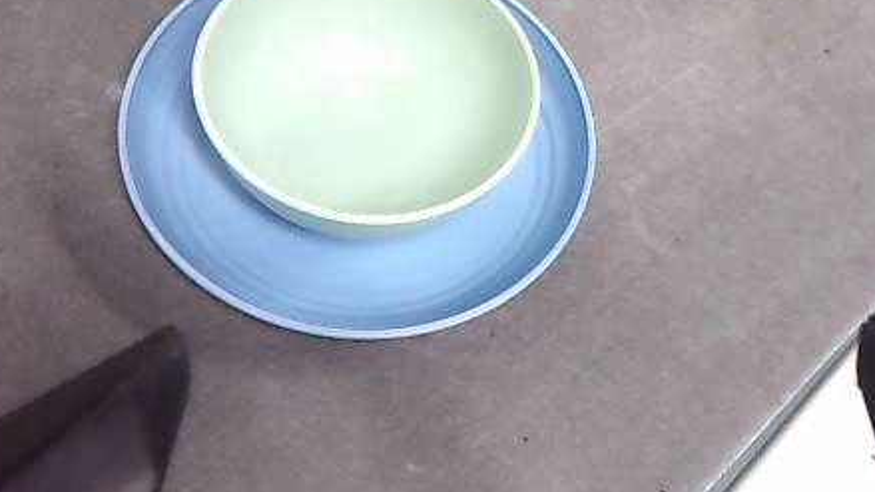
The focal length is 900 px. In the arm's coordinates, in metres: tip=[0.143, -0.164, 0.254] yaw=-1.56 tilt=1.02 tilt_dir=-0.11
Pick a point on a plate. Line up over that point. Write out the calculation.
Plate: pixel (375, 293)
Spot straight below the gripper: below the image
Offset right in the image ≈ -0.023 m
Offset up in the image ≈ 0.118 m
Image right, in the arm's axes = (cos(yaw), sin(yaw)) = (cos(-1.56), sin(-1.56)) = (0.011, -1.000)
Image up, in the arm's axes = (-sin(yaw), cos(yaw)) = (1.000, 0.011)
Move = offset right × image right + offset up × image up = -0.023 × (0.011, -1.000) + 0.118 × (1.000, 0.011) = (0.118, 0.024) m
Goal = tip + move = (0.143, -0.164) + (0.118, 0.024) = (0.261, -0.140) m
Length of the move = √(0.118² + 0.024²) = 0.120 m
Lined up before moving (within 0.02 m)? 0.120 ≥ 0.02, so no
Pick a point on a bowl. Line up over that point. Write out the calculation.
Bowl: pixel (363, 78)
Spot straight below the gripper: below the image
Offset right in the image ≈ -0.039 m
Offset up in the image ≈ 0.225 m
Image right, in the arm's axes = (cos(yaw), sin(yaw)) = (cos(-1.56), sin(-1.56)) = (0.011, -1.000)
Image up, in the arm's axes = (-sin(yaw), cos(yaw)) = (1.000, 0.011)
Move = offset right × image right + offset up × image up = -0.039 × (0.011, -1.000) + 0.225 × (1.000, 0.011) = (0.225, 0.041) m
Goal = tip + move = (0.143, -0.164) + (0.225, 0.041) = (0.368, -0.123) m
Length of the move = √(0.225² + 0.041²) = 0.229 m
Lined up before moving (within 0.02 m)? 0.229 ≥ 0.02, so no
